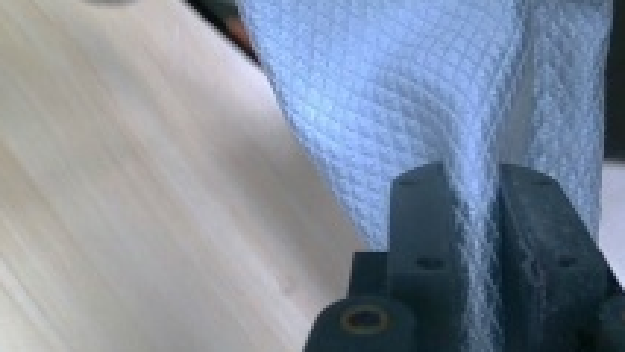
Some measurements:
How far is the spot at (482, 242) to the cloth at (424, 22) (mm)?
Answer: Somewhere around 35mm.
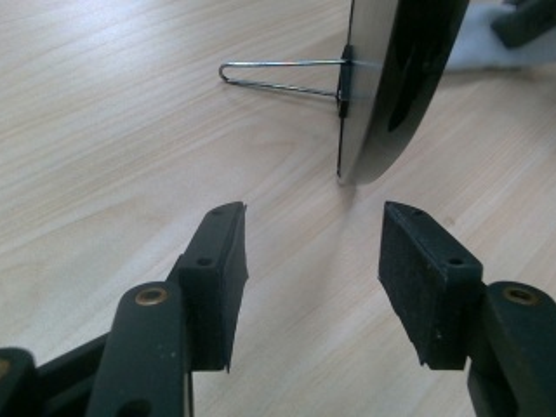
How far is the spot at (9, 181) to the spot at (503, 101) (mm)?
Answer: Somewhere around 297mm.
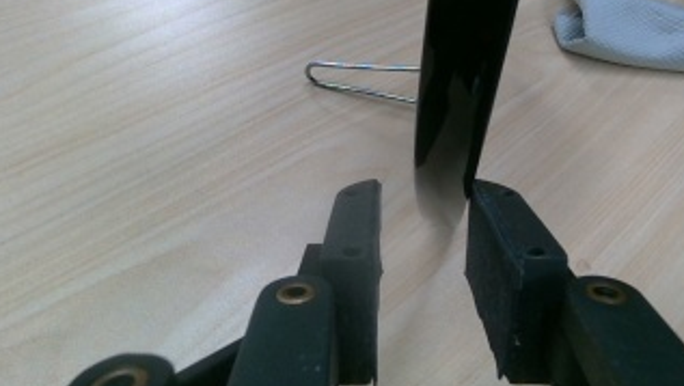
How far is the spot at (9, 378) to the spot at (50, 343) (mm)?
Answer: Somewhere around 13mm.
